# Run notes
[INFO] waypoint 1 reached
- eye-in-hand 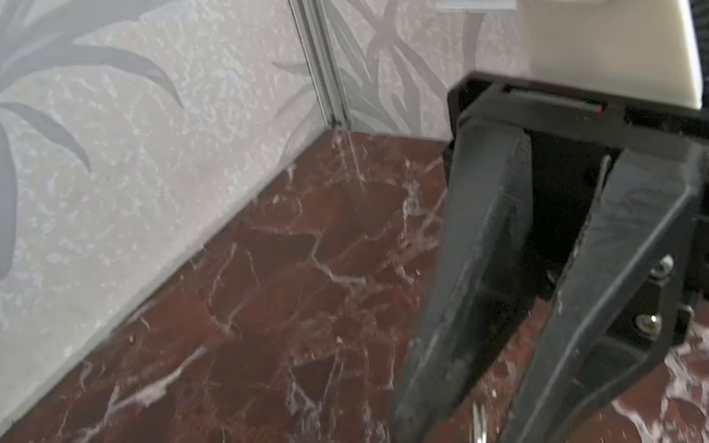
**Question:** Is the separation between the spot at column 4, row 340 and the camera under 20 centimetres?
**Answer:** nope

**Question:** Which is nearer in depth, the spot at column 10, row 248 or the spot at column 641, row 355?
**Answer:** spot at column 641, row 355

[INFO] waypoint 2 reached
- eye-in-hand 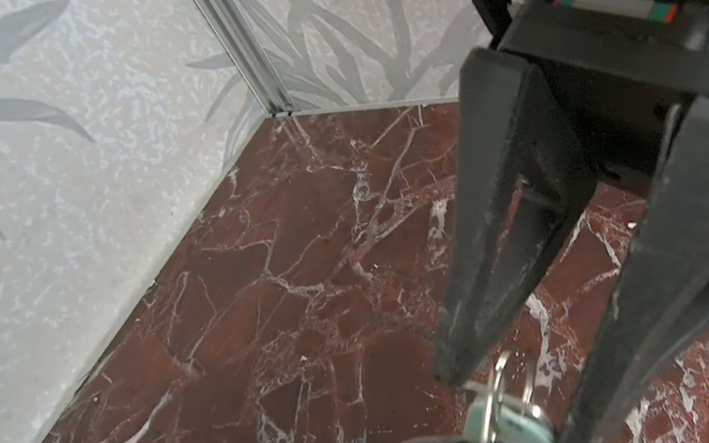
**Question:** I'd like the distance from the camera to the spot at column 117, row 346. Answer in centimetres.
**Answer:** 61.2

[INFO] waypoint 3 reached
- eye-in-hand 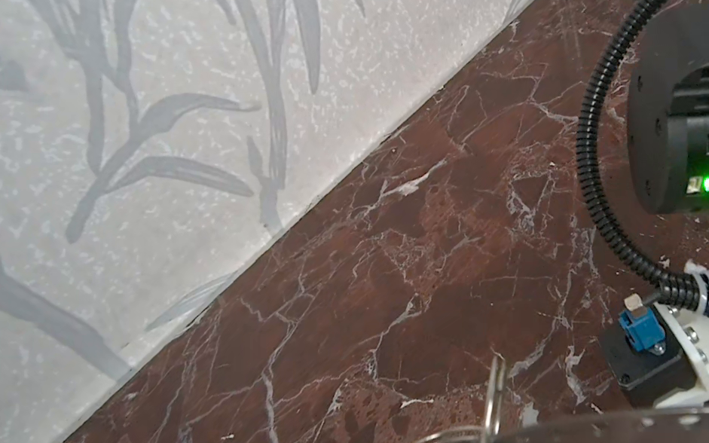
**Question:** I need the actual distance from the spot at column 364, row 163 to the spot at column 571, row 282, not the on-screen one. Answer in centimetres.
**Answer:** 33.0

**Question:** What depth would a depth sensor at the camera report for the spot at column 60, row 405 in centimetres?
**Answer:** 59.9

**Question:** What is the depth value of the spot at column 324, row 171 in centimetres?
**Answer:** 68.2

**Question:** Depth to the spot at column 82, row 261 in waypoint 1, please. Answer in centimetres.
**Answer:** 61.5

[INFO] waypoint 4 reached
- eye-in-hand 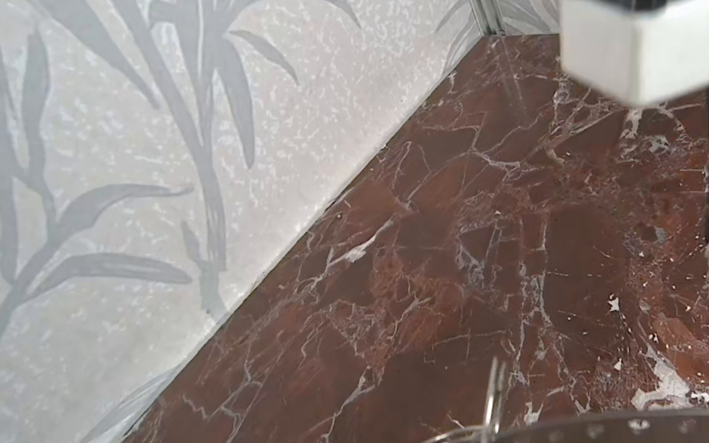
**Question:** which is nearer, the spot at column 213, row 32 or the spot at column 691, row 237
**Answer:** spot at column 691, row 237

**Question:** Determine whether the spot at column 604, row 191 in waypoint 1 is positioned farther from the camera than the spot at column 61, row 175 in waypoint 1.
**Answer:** nope

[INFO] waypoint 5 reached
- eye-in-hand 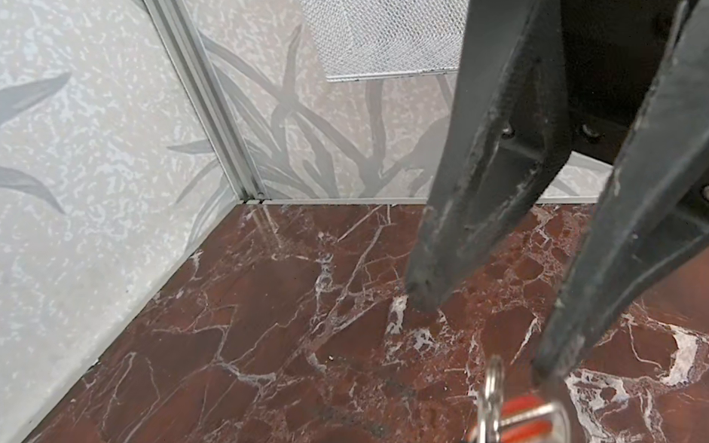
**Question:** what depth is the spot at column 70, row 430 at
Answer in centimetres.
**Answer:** 59.3

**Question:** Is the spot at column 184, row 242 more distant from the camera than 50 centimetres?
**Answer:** yep

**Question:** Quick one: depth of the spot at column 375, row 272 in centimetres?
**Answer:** 62.8

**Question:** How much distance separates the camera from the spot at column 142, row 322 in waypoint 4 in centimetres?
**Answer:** 61.4

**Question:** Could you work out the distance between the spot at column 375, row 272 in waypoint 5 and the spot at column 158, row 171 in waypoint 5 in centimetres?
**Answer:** 34.3

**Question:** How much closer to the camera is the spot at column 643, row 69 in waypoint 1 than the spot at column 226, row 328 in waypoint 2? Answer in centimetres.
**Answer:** 43.9

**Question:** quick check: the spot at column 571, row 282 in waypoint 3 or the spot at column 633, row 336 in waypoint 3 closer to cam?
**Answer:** spot at column 633, row 336 in waypoint 3

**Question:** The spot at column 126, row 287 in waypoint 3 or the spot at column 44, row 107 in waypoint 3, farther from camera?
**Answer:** spot at column 126, row 287 in waypoint 3

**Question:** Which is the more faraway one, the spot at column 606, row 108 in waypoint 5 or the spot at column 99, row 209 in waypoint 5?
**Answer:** spot at column 99, row 209 in waypoint 5

